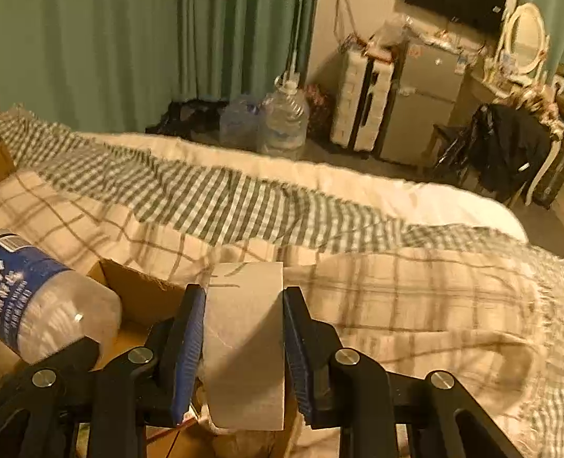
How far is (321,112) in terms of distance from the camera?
1.878 m

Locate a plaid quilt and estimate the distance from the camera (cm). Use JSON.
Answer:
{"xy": [401, 305], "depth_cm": 34.2}

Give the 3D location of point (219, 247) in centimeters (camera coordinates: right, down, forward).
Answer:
(-8.0, 2.4, 41.3)

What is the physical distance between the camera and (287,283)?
1.231 ft

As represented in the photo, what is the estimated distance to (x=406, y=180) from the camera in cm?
182.8

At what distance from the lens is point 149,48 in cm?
153.8

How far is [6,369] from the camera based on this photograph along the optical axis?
0.215 metres

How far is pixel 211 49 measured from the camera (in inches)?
77.38

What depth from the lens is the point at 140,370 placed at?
7.0 centimetres

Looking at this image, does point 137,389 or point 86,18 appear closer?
point 137,389

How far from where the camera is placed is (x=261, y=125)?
1.684 meters

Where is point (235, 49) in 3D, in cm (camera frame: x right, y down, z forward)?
(-28.9, -122.7, 195.1)

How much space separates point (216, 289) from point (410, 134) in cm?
196.0

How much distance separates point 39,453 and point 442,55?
2025mm

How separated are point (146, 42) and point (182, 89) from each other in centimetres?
63.6

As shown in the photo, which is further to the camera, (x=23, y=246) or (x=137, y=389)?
(x=23, y=246)

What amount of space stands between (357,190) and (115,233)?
0.480 m
